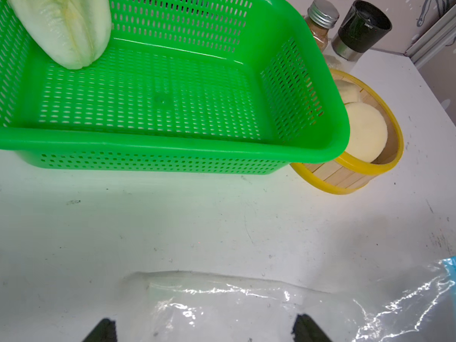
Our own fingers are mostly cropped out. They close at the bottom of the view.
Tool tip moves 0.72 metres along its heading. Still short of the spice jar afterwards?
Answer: no
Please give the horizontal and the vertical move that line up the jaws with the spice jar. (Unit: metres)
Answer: right 0.166 metres / up 0.121 metres
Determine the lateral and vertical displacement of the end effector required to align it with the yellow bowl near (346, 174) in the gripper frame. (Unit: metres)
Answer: right 0.184 metres / down 0.050 metres
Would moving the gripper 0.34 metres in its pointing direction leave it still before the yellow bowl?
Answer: no
